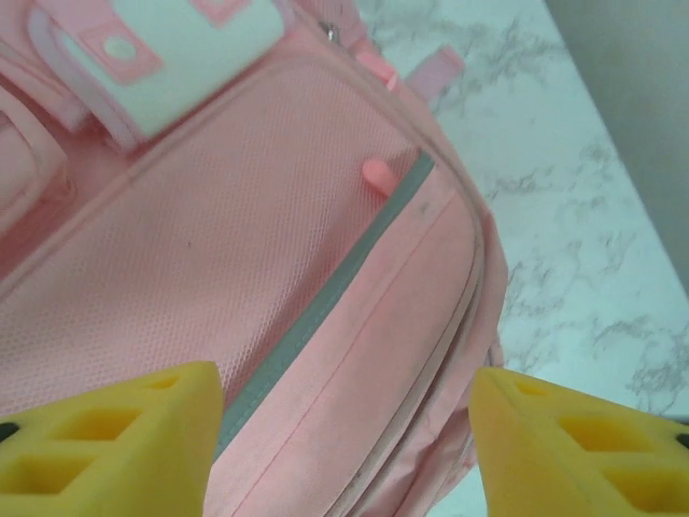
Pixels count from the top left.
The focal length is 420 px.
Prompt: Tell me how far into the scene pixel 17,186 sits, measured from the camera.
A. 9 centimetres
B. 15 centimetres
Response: B. 15 centimetres

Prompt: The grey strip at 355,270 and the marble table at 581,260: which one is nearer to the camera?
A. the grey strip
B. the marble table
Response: A. the grey strip

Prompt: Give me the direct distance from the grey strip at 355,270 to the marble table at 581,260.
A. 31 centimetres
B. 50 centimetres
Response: A. 31 centimetres

